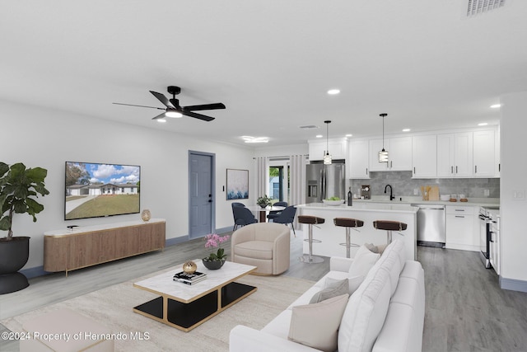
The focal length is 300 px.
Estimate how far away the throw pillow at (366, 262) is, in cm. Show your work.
Endpoints: (366, 246), (350, 274)
Physical size: about 29.5 cm
Size in pixels = sqrt((366 - 350)^2 + (274 - 246)^2) = 32 px
Distance from the camera = focal length * physical size / size in pixels = 300 * 29.5 / 32 = 276.6 cm
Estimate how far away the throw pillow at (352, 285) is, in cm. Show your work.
Endpoints: (323, 281), (362, 282)
Physical size: about 27.9 cm
Size in pixels = sqrt((362 - 323)^2 + (282 - 281)^2) = 39 px
Distance from the camera = focal length * physical size / size in pixels = 300 * 27.9 / 39 = 214.6 cm
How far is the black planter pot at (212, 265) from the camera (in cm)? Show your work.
Endpoints: (201, 260), (225, 261)
Physical size: about 27.4 cm
Size in pixels = sqrt((225 - 201)^2 + (261 - 260)^2) = 24 px
Distance from the camera = focal length * physical size / size in pixels = 300 * 27.4 / 24 = 342.5 cm
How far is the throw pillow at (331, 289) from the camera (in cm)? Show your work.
Endpoints: (309, 300), (349, 288)
Physical size: about 27.0 cm
Size in pixels = sqrt((349 - 309)^2 + (300 - 288)^2) = 42 px
Distance from the camera = focal length * physical size / size in pixels = 300 * 27.0 / 42 = 192.9 cm
